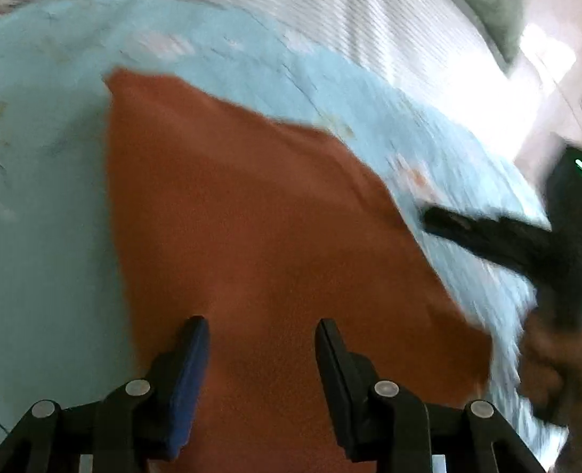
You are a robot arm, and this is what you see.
1. Could you estimate how far pixel (92, 285) is from the camera in millimetres? Answer in a sentence.
That's 155 millimeters.
2. Checking: how far is pixel (424, 261) from my camera right now in millimetres? Tell me briefly.
Around 264 millimeters.
3. Report the depth difference of pixel (372, 250) with respect to pixel (19, 248). Give it in millimetres. Tell me briefly.
97 millimeters behind.
4. Does pixel (302, 100) lie farther from the camera than pixel (252, 140)? (Y/N)
Y
5. Is distance camera to pixel (476, 34) smaller than 300 millimeters? (Y/N)
N
6. Length of the straight line joining pixel (476, 34) and pixel (302, 100) in millimetres? Tell me briefly.
approx 560 millimeters
7. How much distance lies between pixel (424, 261) and pixel (92, 285), point to point in millimetres? Tell me briefly.
About 246 millimeters.
8. Taking depth into account, what's the distance between pixel (252, 140) and pixel (372, 250) in millimetres? Tell me briefly.
approx 123 millimeters
